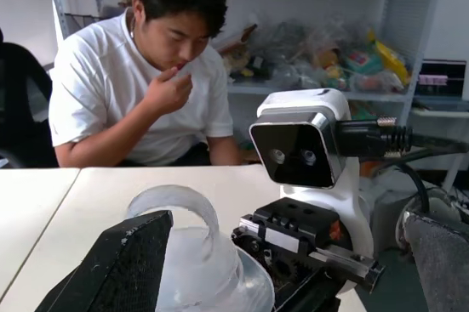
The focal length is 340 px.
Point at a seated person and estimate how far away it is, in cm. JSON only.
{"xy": [141, 79], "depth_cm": 84.2}
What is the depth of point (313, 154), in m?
0.165
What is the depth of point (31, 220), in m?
0.456
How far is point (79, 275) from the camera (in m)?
0.065
